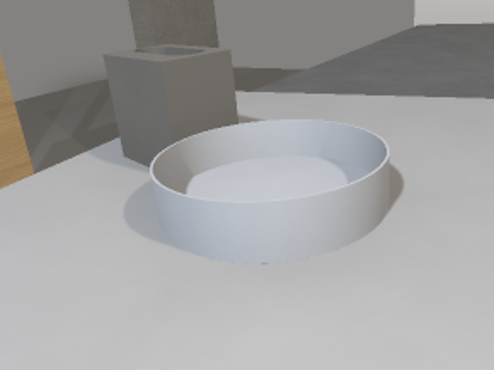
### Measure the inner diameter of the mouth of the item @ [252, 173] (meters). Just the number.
0.121

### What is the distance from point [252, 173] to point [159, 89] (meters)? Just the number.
0.075

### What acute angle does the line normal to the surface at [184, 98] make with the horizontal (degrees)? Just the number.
0

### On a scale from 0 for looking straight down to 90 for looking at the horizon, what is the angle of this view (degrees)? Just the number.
67

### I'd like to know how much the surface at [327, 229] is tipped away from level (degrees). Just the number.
90

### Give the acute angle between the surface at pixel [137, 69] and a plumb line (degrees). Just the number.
0

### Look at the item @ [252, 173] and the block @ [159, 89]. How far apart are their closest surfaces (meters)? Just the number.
0.007

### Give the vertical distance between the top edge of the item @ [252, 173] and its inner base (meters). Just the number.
0.025

